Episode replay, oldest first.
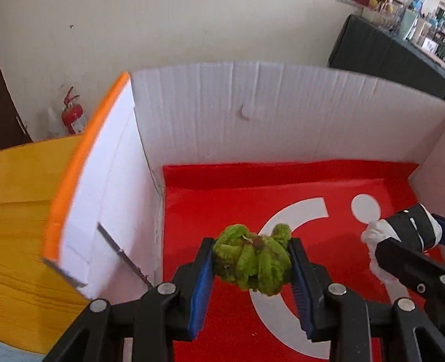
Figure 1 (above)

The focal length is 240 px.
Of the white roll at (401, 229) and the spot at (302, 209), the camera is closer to the white roll at (401, 229).
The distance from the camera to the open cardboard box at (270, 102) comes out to 0.15 m.
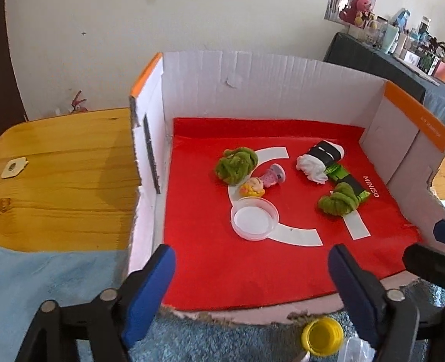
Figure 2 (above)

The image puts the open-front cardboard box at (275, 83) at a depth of 0.24 m.
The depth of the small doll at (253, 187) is 0.21 m.
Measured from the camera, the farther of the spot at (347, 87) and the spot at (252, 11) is the spot at (252, 11).
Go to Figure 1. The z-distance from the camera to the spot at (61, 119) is 1.08 m.
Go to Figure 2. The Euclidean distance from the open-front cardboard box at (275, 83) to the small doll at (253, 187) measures 0.12 m.
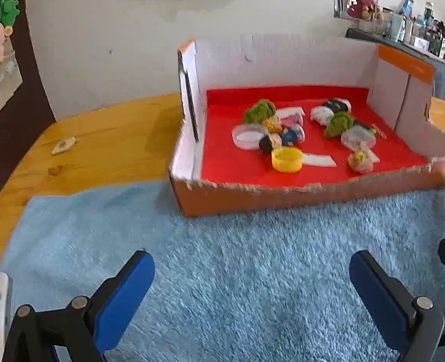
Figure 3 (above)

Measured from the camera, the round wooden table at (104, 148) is 0.31 m away.
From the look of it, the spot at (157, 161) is 0.27 m from the camera.
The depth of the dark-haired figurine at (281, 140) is 0.23 m.
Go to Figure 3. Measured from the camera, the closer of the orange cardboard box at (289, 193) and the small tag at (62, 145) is the orange cardboard box.
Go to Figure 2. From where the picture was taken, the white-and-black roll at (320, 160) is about 0.24 m away.
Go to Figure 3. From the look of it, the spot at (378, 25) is 0.83 m from the camera.
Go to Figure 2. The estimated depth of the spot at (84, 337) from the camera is 0.06 m.
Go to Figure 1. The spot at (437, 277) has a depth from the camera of 0.07 m.
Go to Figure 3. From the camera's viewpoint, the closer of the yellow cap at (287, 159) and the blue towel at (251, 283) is the blue towel.
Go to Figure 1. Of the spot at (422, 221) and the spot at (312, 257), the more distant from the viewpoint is the spot at (312, 257).
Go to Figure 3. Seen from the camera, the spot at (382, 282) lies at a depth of 0.07 m.
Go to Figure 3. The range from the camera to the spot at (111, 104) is 1.26 m.
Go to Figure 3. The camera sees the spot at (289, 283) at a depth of 0.14 m.
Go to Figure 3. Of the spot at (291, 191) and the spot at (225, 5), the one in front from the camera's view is the spot at (291, 191).
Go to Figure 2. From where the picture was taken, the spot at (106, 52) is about 0.96 m away.
